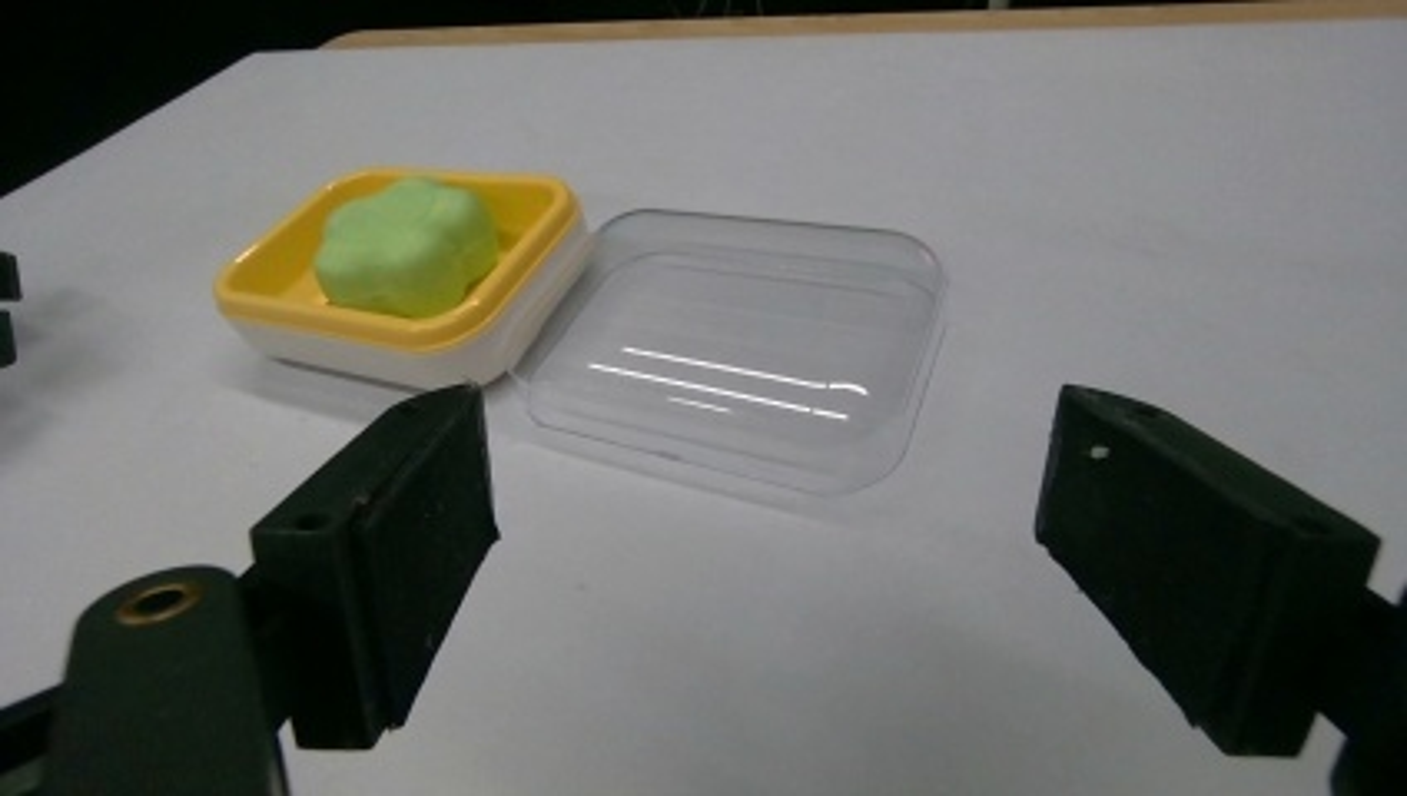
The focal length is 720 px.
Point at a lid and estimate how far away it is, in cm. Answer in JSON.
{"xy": [731, 356], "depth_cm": 24.5}
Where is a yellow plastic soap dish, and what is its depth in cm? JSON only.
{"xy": [423, 353], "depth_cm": 23.2}
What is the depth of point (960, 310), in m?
0.241
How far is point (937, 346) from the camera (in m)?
0.232
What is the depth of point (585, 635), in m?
0.186
